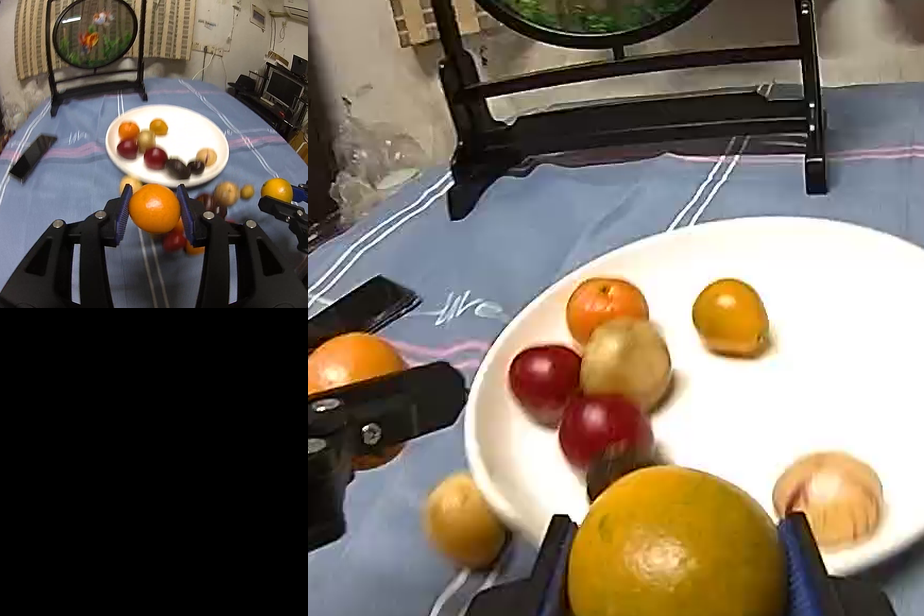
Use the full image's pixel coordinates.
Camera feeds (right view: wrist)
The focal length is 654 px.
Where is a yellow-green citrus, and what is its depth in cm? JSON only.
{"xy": [677, 593], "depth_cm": 9.0}
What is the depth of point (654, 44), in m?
1.15
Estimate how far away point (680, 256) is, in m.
0.39
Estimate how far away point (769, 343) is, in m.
0.34
